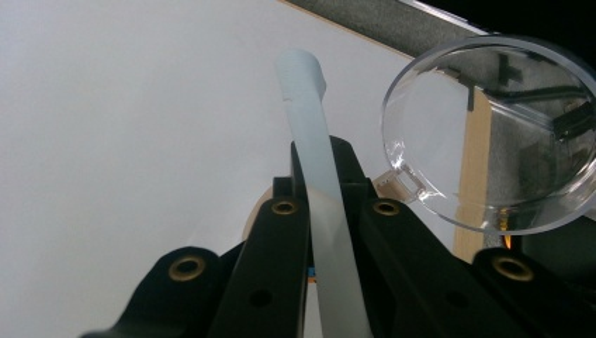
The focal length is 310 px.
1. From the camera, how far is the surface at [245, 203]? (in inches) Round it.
9 inches.
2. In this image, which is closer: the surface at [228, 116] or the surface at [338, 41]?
The surface at [228, 116].
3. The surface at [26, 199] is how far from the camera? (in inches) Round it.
8 inches.
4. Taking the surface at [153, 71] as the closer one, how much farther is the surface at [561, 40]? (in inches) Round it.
33 inches.
